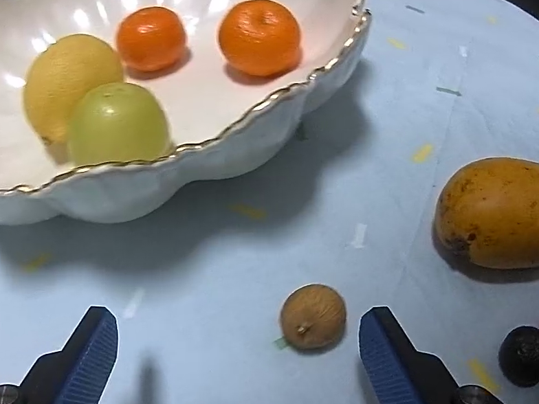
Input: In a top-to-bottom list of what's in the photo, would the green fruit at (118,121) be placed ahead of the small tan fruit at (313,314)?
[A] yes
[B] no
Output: A
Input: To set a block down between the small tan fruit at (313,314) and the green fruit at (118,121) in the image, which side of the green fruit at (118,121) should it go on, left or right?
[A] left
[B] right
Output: B
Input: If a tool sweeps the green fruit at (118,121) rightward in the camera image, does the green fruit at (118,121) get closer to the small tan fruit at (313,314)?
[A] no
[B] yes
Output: B
